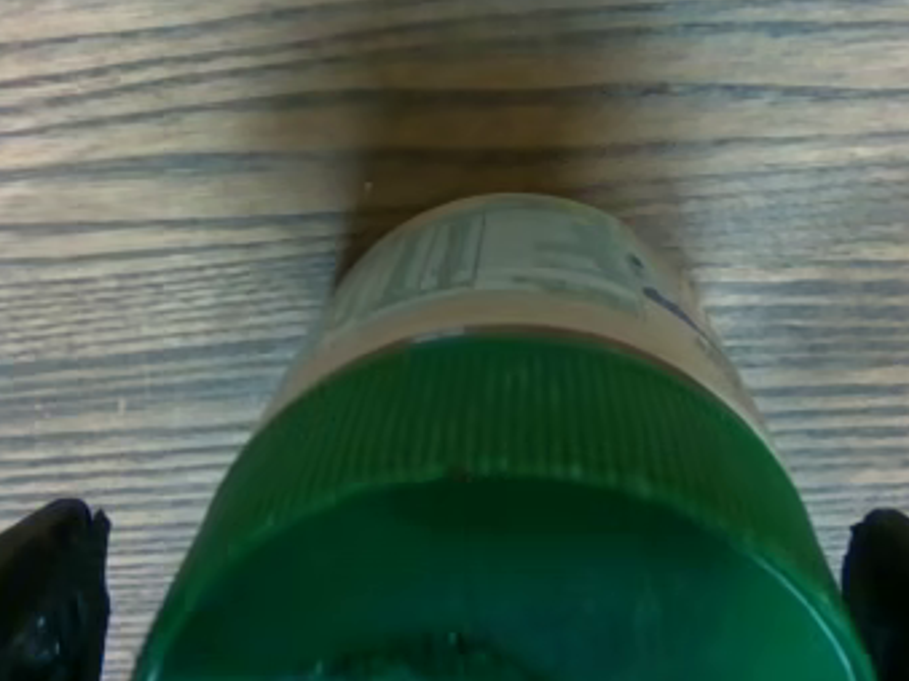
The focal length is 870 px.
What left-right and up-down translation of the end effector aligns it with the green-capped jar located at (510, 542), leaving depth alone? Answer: 0.1 centimeters to the right; 2.3 centimeters up
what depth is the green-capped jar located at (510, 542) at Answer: roughly 6.5 centimeters
